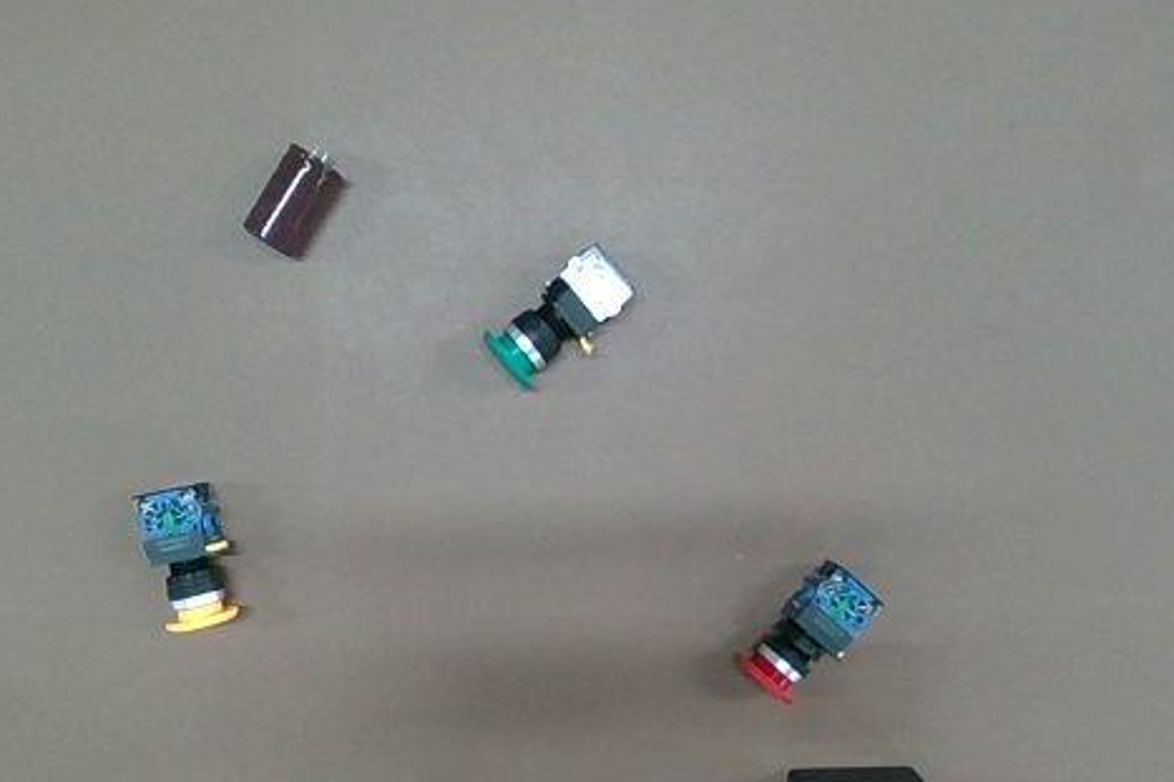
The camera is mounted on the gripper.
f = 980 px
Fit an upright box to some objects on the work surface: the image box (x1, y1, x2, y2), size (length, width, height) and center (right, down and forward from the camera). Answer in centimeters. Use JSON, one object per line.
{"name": "dark brown cylindrical capacitor", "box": [244, 143, 344, 259], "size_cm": [5.1, 3.1, 2.5], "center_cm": [-15.3, -9.9, 52.2]}

